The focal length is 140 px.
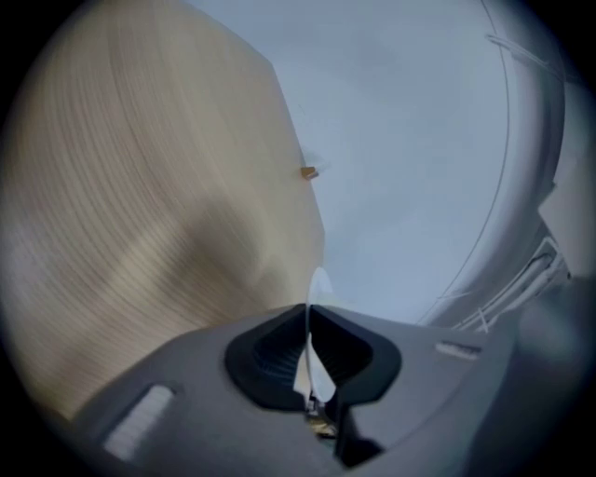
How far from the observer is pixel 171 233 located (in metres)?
0.104

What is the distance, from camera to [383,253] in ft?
3.192

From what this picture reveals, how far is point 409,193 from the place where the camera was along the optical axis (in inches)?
25.79

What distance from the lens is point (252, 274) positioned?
0.694ft

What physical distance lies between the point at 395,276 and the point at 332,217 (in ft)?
2.830

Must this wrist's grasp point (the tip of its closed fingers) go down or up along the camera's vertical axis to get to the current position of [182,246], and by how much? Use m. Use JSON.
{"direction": "up", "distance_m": 0.045}

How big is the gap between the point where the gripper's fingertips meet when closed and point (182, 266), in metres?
0.125

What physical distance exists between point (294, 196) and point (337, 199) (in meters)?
0.398

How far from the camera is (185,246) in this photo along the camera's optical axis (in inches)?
4.61

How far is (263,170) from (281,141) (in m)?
0.198

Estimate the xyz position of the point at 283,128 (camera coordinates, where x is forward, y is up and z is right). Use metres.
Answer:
(0.413, 0.381, -0.062)

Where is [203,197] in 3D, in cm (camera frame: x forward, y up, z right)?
(14.1, 4.6, -11.4)

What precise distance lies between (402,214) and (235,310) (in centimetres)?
94.5

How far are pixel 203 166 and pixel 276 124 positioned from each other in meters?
0.340

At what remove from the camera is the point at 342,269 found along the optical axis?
1.153 meters

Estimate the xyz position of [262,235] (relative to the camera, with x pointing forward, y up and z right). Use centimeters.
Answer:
(24.9, 0.4, -7.1)

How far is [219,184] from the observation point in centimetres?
16.5

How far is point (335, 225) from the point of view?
2.886 feet

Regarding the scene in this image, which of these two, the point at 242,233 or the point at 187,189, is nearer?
the point at 187,189

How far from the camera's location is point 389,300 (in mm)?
1424

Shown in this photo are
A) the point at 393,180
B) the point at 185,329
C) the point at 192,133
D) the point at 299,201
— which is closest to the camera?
the point at 185,329

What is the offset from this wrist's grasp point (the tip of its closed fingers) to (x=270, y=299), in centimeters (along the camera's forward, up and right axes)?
(13.6, -6.2, -6.6)

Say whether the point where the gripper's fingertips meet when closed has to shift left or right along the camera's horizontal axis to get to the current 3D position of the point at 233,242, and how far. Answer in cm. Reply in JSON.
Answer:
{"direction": "left", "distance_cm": 10.1}

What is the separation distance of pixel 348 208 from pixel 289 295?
0.637 meters

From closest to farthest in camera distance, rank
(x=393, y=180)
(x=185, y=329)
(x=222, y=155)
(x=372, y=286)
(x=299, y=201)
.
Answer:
(x=185, y=329), (x=222, y=155), (x=299, y=201), (x=393, y=180), (x=372, y=286)

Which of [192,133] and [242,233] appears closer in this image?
[192,133]

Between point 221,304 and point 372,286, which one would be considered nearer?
point 221,304
